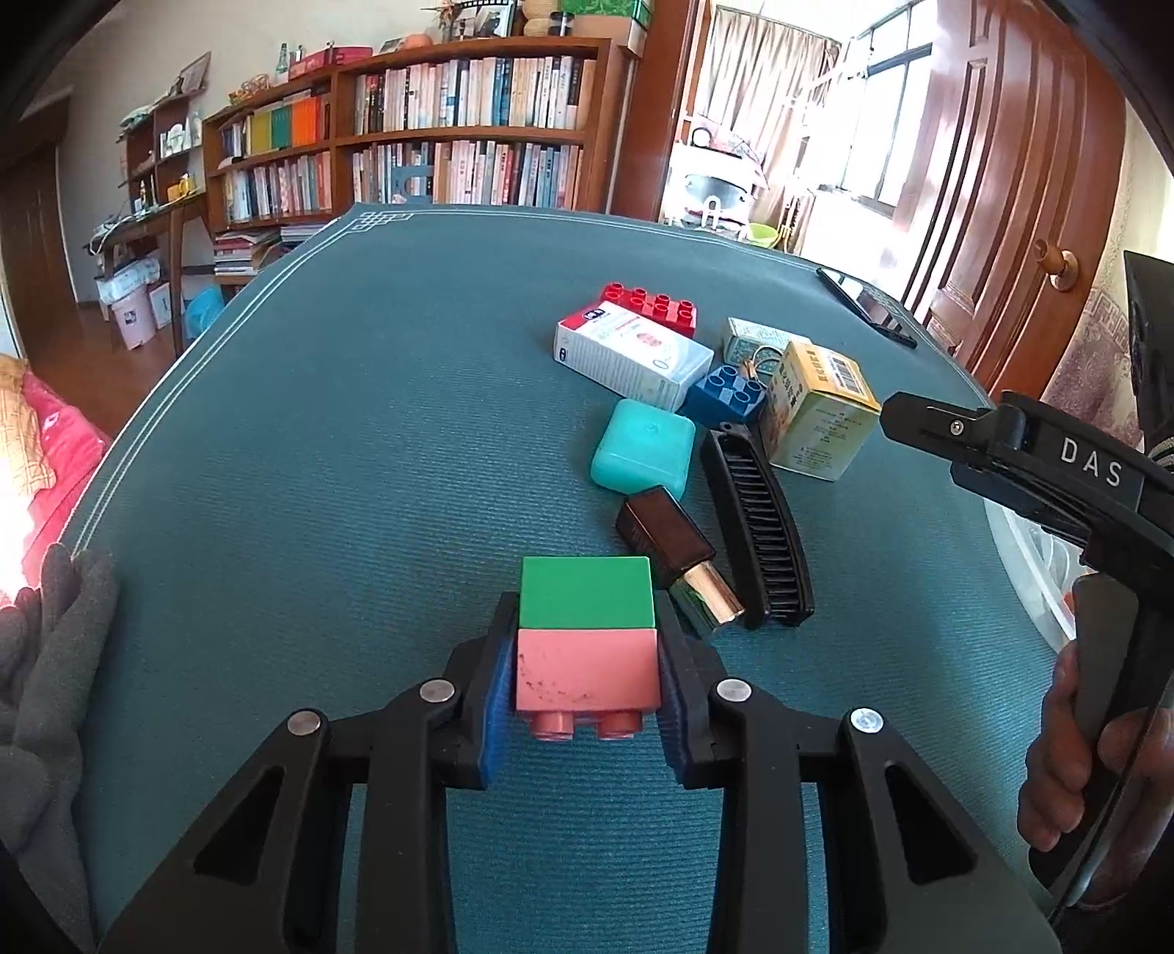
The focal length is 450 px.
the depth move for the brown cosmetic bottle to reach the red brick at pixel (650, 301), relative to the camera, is farther
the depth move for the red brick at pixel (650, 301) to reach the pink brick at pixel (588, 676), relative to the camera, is closer
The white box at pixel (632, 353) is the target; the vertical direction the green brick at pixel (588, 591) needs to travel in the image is up.
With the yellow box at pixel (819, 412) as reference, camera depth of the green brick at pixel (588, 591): closer.
